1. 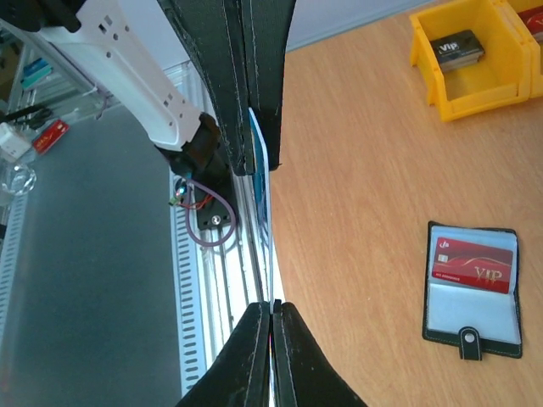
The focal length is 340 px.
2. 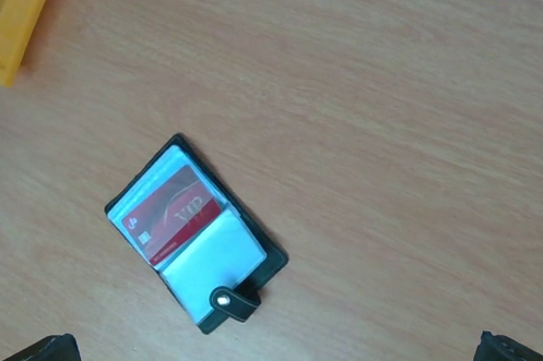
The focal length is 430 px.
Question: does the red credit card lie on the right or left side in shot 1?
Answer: right

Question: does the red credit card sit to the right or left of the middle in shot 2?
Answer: left

